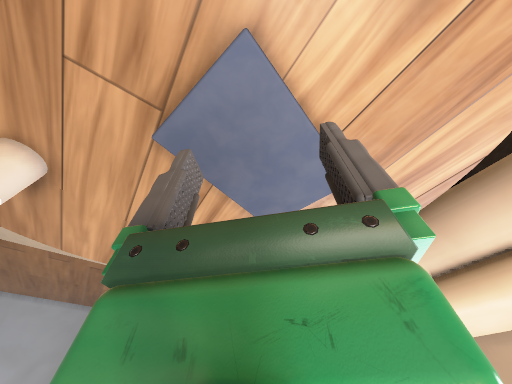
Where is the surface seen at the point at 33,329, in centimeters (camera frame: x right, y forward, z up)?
(-216.6, 190.1, -133.9)

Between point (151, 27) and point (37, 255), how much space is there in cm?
209.3

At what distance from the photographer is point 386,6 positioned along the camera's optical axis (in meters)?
0.24

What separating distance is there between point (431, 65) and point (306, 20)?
0.647ft

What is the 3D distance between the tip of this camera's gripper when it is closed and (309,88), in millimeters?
220

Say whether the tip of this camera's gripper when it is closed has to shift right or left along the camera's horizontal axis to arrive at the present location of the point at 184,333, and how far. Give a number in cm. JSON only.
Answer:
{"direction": "left", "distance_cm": 1.7}

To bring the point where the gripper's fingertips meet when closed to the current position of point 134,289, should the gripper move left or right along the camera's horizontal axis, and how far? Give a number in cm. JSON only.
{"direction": "left", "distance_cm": 3.6}

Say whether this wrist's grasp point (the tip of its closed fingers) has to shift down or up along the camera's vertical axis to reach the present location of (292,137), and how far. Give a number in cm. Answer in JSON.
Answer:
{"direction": "up", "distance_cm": 6.2}

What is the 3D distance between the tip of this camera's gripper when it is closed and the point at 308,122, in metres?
0.20

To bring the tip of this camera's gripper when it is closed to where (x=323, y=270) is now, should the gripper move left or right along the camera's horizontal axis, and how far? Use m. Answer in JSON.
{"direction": "right", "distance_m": 0.018}

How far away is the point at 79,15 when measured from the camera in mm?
249

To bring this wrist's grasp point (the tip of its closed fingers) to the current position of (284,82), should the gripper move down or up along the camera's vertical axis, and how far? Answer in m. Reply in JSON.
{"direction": "up", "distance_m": 0.136}

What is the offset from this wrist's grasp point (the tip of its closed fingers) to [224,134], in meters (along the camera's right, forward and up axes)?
(-0.053, 0.175, 0.066)

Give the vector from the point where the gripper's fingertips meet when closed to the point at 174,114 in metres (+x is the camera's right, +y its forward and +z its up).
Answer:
(-0.127, 0.153, 0.090)

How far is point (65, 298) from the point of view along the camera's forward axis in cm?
206.2

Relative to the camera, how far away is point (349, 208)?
0.06 metres

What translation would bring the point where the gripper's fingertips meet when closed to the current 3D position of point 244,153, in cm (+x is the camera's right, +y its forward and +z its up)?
(-2.1, 20.0, 3.9)

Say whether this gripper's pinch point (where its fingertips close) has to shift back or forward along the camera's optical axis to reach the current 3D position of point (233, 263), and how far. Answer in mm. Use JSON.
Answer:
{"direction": "back", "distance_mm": 93}

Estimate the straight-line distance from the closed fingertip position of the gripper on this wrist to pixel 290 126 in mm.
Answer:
191
